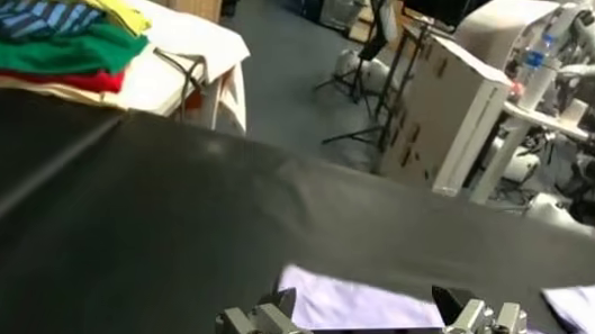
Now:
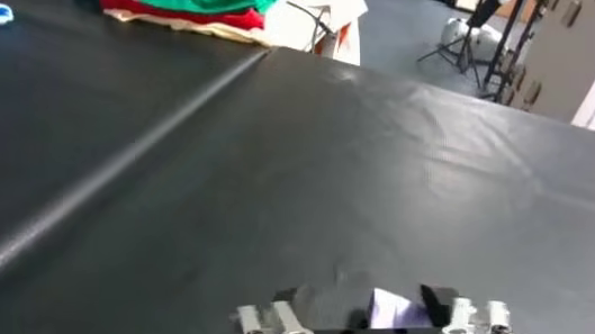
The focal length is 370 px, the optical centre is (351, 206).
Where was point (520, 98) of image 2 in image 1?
[403, 136]
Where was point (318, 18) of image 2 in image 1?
[190, 72]
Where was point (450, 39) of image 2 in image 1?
[343, 71]
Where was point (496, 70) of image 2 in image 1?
[385, 102]
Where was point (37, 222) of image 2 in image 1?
out of view
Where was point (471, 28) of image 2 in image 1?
[362, 61]
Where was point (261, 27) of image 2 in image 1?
[115, 89]
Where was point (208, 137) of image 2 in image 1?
[26, 247]
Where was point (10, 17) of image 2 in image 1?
out of view
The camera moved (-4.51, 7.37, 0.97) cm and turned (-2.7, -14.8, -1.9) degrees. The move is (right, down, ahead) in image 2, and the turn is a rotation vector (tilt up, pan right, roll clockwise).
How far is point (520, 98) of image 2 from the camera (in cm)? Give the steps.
Match in image 1: (403, 136)
Lens distortion: small
Corrected for the turn = (403, 136) rotated by (2.7, 14.8, 1.9) degrees = (511, 115)
Disparity in y = 115 - 98 = 17 px
Pixels from centre = 115 - 206 = -91 px
Depth = (focal length * move down - pixels from centre * move ahead) / disparity = (370 * 7.37 - (-91) * 0.97) / 17 = (2726.9 - (-88.27)) / 17 = 2815.17 / 17 = 165.6 cm
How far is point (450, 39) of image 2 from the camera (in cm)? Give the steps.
Match in image 1: (343, 71)
Lens distortion: small
Corrected for the turn = (343, 71) rotated by (2.7, 14.8, 1.9) degrees = (446, 48)
Disparity in y = 48 - 39 = 9 px, too small to triangulate
Estimated depth ≈ 356.3 cm
